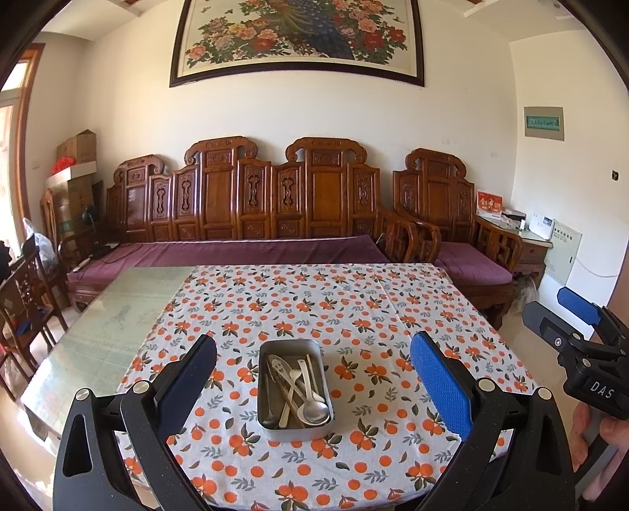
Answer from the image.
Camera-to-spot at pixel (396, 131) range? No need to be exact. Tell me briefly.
The spot at pixel (396, 131) sits 1.4 m from the camera.

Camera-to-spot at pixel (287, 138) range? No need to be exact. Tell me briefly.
The spot at pixel (287, 138) sits 1.4 m from the camera.

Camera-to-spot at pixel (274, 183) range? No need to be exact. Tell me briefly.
The spot at pixel (274, 183) sits 1.5 m from the camera.

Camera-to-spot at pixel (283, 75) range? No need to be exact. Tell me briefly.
The spot at pixel (283, 75) sits 1.2 m from the camera.

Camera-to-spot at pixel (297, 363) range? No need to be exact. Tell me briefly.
The spot at pixel (297, 363) sits 0.5 m from the camera.

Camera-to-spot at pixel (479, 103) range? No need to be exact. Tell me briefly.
The spot at pixel (479, 103) sits 1.3 m from the camera.

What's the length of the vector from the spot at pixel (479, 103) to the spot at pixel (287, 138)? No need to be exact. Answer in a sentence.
From the spot at pixel (479, 103) to the spot at pixel (287, 138) it is 1.6 m.

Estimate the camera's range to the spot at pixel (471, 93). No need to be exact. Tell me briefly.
The depth of the spot at pixel (471, 93) is 1.2 m.

